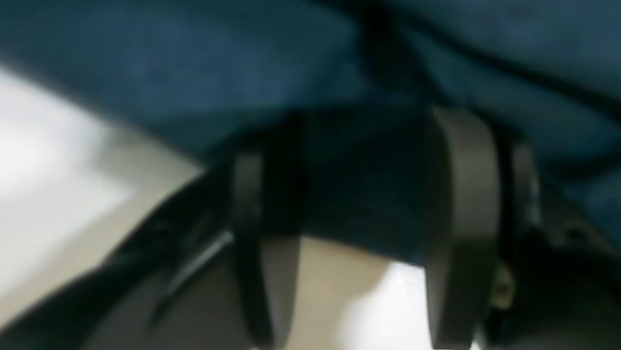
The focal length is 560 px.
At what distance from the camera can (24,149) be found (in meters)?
0.106

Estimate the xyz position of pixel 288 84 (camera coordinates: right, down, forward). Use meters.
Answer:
(-0.004, -0.017, 0.105)

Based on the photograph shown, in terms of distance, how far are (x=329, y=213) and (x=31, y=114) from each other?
0.055 metres

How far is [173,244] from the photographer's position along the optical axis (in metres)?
0.081

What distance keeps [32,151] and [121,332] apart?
0.052m

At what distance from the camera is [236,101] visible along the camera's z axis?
103mm

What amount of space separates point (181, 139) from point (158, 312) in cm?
3.7

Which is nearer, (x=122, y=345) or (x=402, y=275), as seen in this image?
(x=122, y=345)

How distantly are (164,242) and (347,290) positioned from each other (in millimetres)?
48

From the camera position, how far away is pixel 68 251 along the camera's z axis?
0.109m

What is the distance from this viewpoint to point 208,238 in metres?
0.083

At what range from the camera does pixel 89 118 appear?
10.5 centimetres

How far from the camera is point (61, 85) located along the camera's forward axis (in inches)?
3.99

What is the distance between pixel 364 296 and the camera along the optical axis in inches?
4.66

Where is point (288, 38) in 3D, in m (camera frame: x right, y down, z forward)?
(-0.004, -0.025, 0.105)

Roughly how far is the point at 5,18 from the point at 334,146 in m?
0.059

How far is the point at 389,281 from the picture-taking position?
0.119m

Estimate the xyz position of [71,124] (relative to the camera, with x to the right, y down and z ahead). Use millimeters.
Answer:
(-42, -9, 105)

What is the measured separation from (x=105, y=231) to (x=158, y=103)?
27mm
